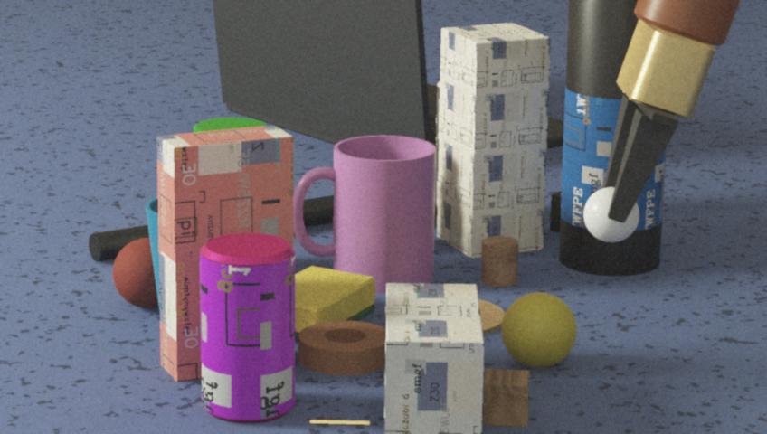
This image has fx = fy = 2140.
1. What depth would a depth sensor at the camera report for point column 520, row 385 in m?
1.49 metres
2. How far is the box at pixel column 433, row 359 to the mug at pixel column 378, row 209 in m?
0.34 metres
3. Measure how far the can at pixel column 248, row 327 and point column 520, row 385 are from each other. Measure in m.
0.19 metres
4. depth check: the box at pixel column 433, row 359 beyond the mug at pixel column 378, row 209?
no
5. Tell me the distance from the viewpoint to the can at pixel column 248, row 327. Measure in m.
1.47 metres
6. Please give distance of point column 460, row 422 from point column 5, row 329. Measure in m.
0.42 metres
